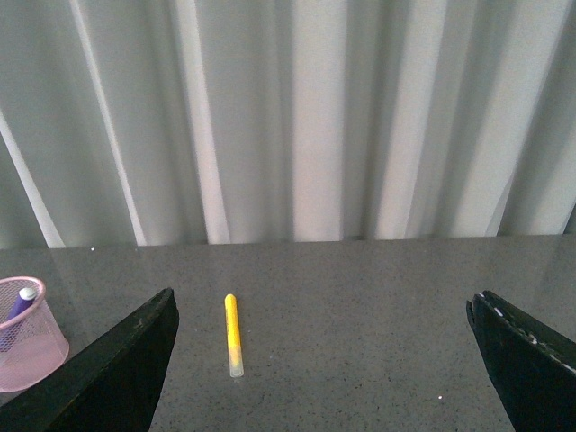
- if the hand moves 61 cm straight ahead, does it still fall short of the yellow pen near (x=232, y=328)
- No
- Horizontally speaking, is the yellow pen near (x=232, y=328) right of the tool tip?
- No
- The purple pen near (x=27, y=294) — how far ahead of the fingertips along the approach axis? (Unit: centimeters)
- ~22.9 cm
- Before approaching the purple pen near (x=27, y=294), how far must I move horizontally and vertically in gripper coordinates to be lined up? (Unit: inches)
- Left by 12.0 in / down by 8.1 in
